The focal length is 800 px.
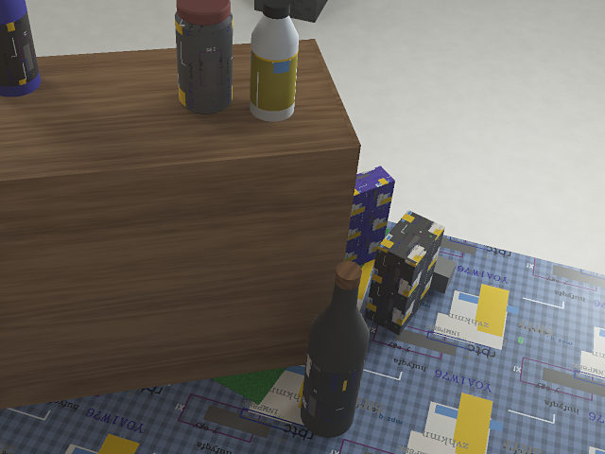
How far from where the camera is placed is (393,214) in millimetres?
2506

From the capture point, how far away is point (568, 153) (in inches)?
109.57

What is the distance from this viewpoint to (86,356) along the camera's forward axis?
1.074 metres

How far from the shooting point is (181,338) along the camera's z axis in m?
1.091

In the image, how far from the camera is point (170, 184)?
89.9 cm

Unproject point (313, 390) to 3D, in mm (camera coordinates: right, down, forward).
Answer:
(14, 214, 1055)

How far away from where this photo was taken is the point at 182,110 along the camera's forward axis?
0.952 metres

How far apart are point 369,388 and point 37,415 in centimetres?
46.9

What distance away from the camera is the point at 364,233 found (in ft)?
4.256

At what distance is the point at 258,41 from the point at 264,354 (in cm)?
47.5

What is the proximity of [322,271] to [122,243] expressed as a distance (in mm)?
268

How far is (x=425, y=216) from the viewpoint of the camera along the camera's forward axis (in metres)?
2.509

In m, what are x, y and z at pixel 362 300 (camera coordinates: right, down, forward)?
(0.097, 0.118, 1.300)

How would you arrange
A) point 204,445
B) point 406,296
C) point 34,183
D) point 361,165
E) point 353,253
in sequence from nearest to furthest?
point 34,183
point 204,445
point 406,296
point 353,253
point 361,165

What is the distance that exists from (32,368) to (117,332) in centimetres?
12.6

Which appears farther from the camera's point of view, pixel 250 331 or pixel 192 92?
pixel 250 331

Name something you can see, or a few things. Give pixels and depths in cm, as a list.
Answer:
- box (403, 271): 116.3 cm
- bottle (336, 358): 99.0 cm
- block (442, 274): 129.8 cm

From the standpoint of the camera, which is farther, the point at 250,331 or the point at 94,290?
the point at 250,331
